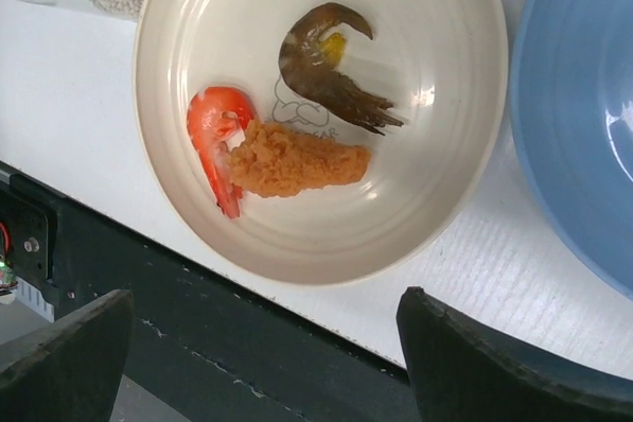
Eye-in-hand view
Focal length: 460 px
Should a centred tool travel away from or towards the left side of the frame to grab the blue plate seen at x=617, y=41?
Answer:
away from
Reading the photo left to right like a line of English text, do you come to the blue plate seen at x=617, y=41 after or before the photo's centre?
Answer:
after
